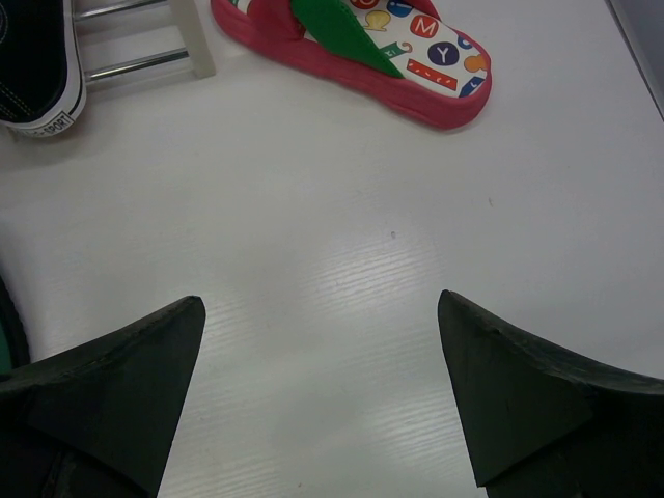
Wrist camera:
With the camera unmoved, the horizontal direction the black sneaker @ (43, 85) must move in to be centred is right.
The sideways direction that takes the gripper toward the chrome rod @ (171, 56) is left.
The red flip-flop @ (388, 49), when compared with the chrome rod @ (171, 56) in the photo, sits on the right.
